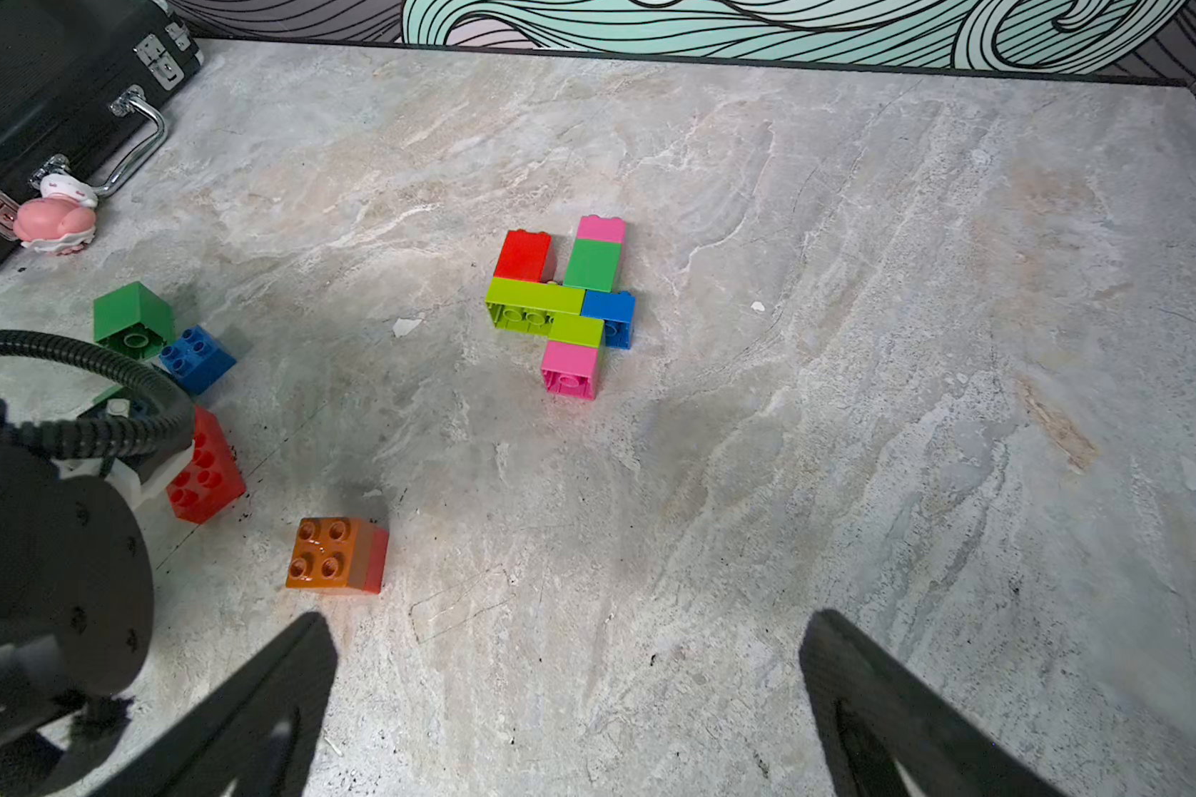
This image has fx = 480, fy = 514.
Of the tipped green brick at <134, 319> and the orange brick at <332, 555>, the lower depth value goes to the orange brick.
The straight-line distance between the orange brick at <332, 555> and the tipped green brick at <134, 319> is 24.2cm.
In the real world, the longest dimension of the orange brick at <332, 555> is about 4.6cm.
